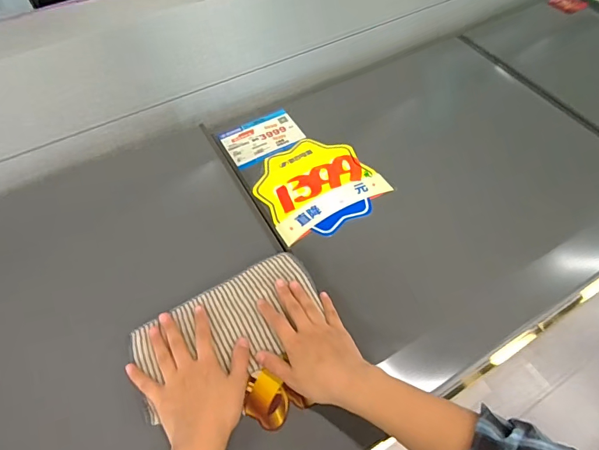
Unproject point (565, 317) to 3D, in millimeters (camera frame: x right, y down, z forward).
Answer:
(927, 323, 1396)

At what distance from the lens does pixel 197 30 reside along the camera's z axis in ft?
2.343

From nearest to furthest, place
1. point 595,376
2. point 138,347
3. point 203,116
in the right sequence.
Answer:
point 138,347 < point 203,116 < point 595,376

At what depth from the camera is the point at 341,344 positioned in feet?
1.491

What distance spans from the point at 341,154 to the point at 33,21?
21.68 inches

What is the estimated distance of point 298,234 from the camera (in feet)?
2.043

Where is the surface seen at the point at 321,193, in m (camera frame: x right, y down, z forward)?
(0.037, -0.053, 0.668)

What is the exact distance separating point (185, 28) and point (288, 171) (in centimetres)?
31.3

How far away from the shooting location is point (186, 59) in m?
0.729

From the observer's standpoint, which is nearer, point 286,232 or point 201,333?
point 201,333

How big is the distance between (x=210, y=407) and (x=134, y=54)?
0.592 meters

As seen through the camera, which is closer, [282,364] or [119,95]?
[282,364]

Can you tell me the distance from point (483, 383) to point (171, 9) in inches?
54.33

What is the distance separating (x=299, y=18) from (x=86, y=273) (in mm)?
673

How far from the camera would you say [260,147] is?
28.76 inches

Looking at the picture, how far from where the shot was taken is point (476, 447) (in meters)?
0.337

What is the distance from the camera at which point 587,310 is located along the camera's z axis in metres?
1.401

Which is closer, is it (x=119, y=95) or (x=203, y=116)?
(x=119, y=95)

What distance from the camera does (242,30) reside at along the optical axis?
0.744m

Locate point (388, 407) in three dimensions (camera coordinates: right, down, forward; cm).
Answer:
(8.4, 17.2, 38.6)

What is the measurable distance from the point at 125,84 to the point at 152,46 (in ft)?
0.267

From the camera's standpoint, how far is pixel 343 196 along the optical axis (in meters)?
0.664

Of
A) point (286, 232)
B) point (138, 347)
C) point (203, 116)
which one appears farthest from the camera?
point (203, 116)
